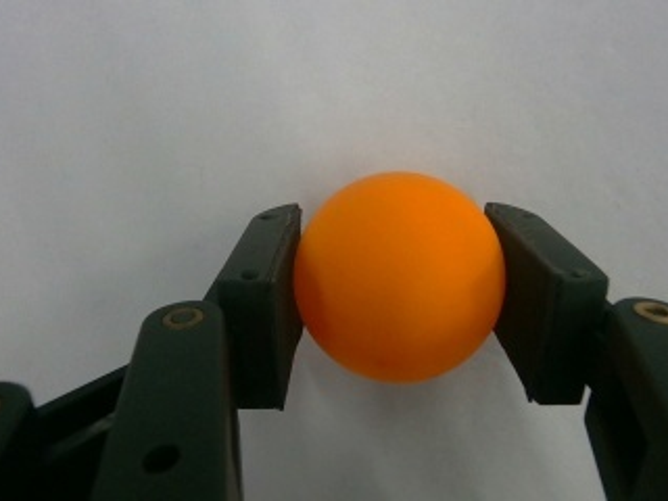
> Tell me the distance from the viewpoint to the orange ball seen at x=397, y=291. [cm] Just the number.
7.9
> Tell me the distance from the viewpoint to the spot at pixel x=627, y=380. [cm] Just the number.
6.1
> Tell me the distance from the viewpoint to the spot at pixel x=508, y=393. [cm] Just the number.
11.1
> Tell me the distance from the viewpoint to the spot at pixel x=253, y=103. [cm] Just the number.
10.9
> Tell me the distance from the viewpoint to the spot at pixel x=558, y=103. [cm] Just the number.
10.7
> Tell me the distance from the viewpoint to the spot at pixel x=504, y=84. [cm] Just the number.
10.7
